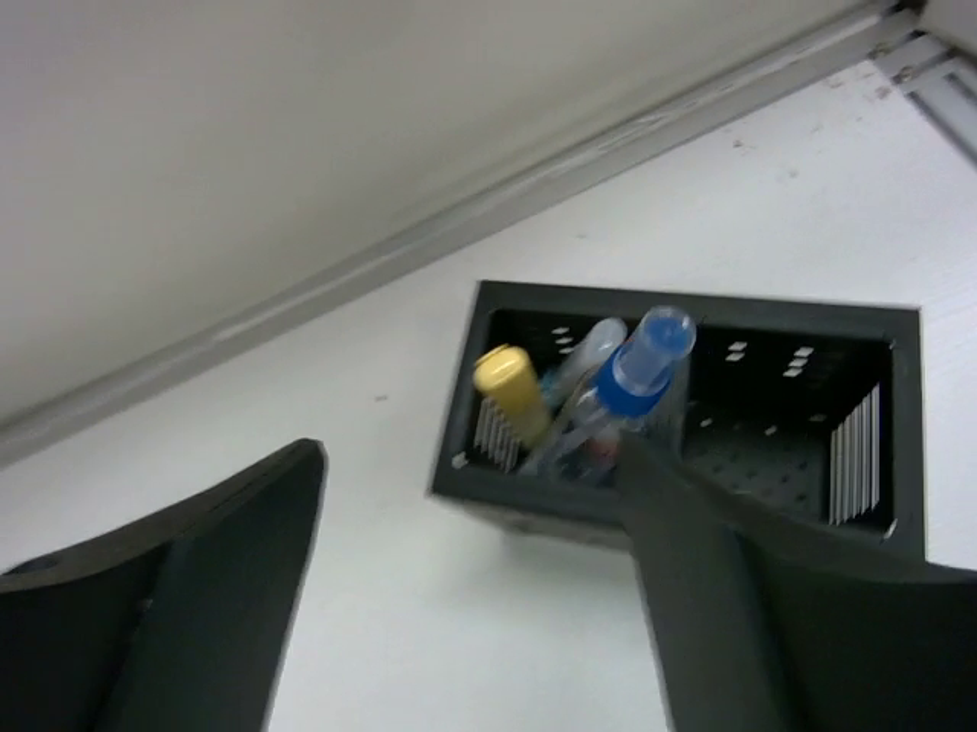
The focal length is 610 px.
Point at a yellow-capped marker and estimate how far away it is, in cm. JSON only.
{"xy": [507, 386], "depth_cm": 26.3}
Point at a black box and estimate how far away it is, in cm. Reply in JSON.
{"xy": [855, 327], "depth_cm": 23.8}
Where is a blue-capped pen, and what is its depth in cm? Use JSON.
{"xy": [641, 359], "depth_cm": 21.4}
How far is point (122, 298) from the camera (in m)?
0.451
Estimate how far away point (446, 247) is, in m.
0.473
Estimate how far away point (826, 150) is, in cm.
41.2
